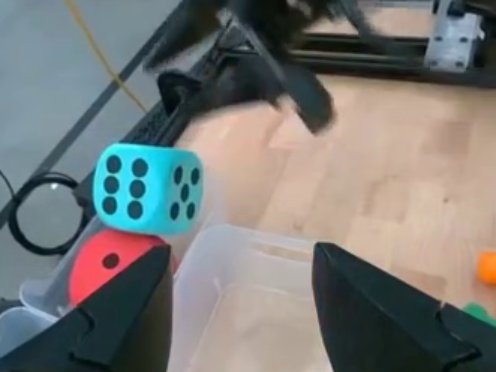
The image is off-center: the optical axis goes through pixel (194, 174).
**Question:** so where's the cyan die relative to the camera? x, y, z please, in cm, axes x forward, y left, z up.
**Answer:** (46.1, 4.3, -0.3)

